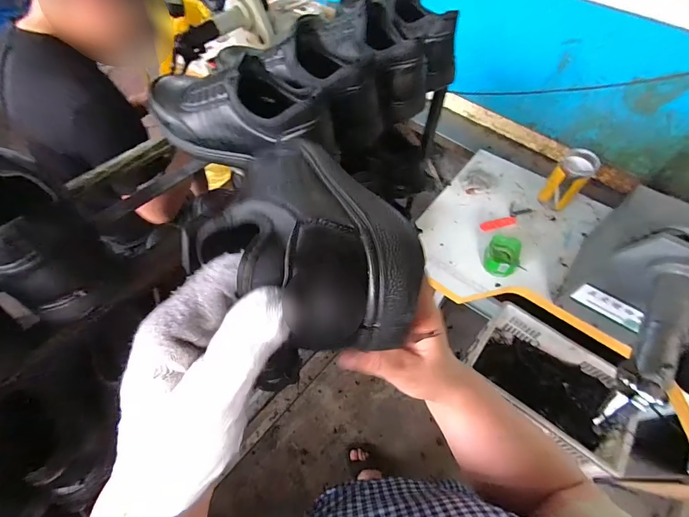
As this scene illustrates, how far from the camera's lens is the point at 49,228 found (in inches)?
10.02

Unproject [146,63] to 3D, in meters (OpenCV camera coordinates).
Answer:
(-0.537, -0.528, 0.910)

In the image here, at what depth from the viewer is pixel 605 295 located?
29.13 inches

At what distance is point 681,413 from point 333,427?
1.124 meters

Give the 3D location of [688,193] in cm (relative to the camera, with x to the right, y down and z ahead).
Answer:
(104.3, -19.7, 101.8)

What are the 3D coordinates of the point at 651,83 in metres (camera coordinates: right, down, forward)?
(0.904, -0.515, 0.989)

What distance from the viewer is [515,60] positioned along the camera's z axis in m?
1.260

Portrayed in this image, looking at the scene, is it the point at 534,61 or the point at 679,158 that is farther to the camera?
the point at 534,61

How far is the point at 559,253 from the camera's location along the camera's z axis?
3.268ft

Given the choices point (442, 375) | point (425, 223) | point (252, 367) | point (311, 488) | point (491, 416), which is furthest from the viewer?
point (311, 488)

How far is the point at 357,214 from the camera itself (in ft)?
0.591

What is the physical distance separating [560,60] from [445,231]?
0.772 meters

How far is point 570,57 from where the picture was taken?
1.135 meters

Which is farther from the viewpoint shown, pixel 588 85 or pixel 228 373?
pixel 588 85

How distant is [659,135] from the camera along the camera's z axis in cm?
102.5

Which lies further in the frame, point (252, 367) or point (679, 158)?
point (679, 158)

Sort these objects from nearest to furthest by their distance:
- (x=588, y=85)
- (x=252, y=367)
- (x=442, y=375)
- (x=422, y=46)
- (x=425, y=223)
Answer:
(x=252, y=367)
(x=442, y=375)
(x=422, y=46)
(x=425, y=223)
(x=588, y=85)

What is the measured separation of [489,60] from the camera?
1310mm

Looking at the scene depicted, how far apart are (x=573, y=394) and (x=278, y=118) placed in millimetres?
1461

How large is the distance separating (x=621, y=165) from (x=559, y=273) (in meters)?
0.563

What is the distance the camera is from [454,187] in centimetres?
109.0

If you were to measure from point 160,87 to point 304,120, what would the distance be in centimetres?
23.6

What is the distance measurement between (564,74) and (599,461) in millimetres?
1280
